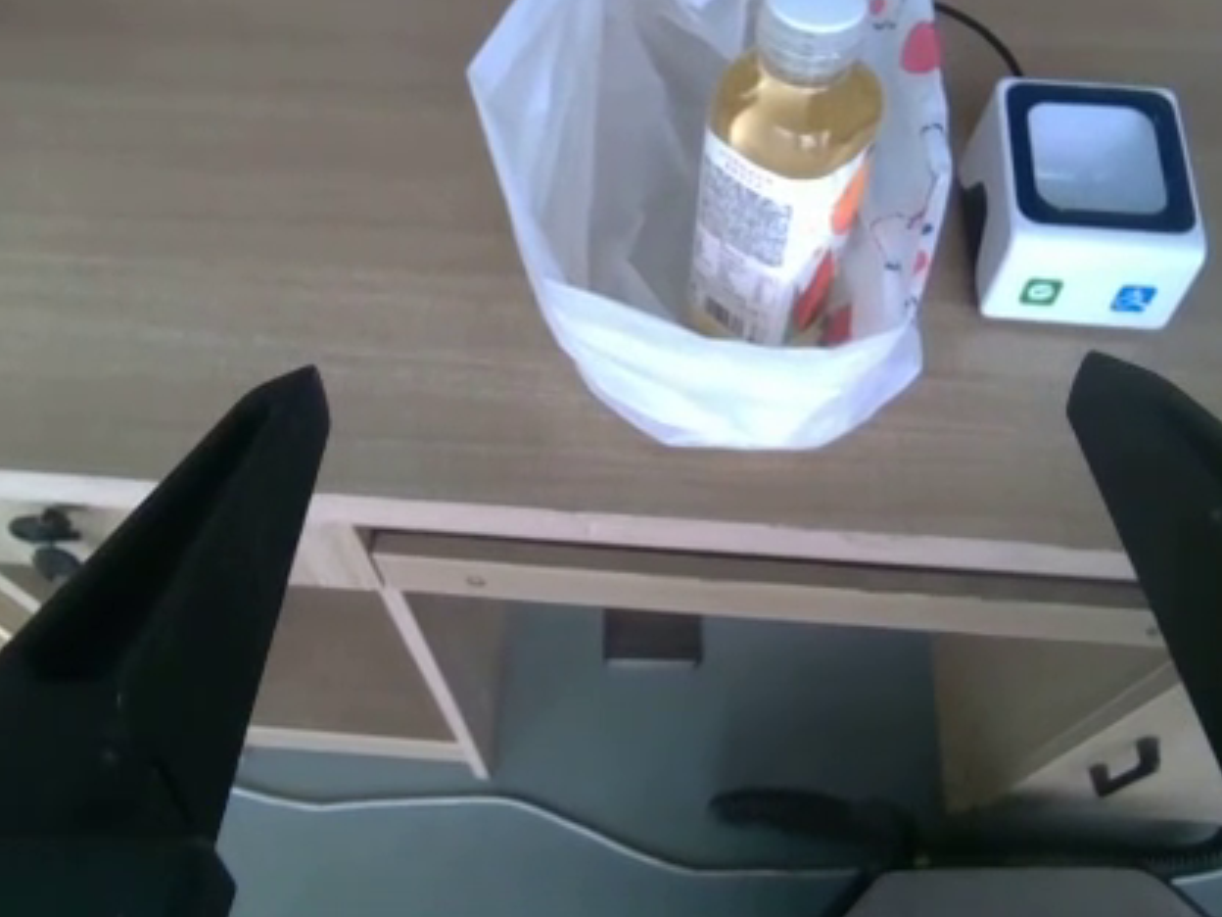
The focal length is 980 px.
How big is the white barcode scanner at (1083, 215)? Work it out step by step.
True size: about 11.8 cm
Edge pixels: (1077, 322), (1091, 87)
Apparent size = sqrt((1091 - 1077)^2 + (322 - 87)^2) = 235 px
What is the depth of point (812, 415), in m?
0.40
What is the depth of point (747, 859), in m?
0.98
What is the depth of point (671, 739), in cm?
104.6
